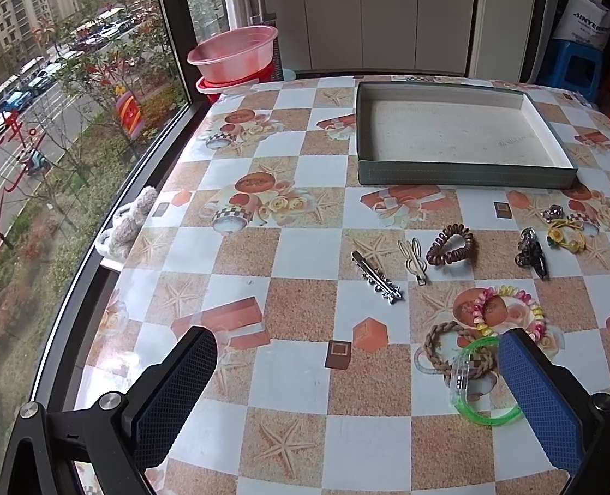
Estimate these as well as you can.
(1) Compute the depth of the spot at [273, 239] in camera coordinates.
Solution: 361 mm
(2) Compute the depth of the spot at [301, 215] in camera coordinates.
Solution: 376 mm
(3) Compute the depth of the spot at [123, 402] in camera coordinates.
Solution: 72 mm
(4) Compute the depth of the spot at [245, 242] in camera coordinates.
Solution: 363 mm
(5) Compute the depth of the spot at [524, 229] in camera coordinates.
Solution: 316 mm
